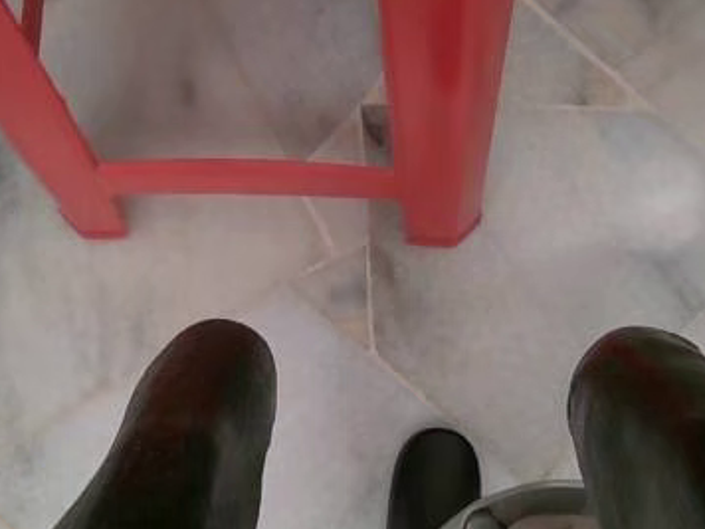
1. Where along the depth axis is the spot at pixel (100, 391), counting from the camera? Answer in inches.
25.5 in
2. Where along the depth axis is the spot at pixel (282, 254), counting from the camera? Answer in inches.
26.2 in
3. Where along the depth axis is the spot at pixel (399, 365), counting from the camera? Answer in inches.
25.5 in
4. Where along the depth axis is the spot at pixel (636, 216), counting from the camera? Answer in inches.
26.4 in
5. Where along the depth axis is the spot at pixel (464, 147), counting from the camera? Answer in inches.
19.3 in
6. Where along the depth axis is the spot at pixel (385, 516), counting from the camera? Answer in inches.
24.6 in
